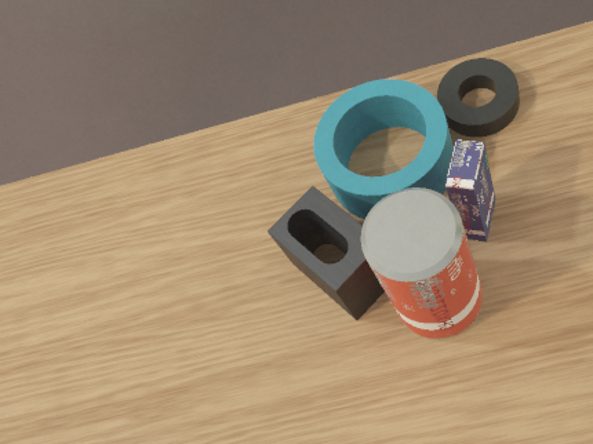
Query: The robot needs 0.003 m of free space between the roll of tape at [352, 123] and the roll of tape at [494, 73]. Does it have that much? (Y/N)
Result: Y
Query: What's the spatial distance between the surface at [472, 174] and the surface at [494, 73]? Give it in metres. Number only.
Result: 0.153
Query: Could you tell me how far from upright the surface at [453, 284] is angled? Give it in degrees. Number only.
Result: 0
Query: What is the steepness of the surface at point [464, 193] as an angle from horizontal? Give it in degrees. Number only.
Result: 89
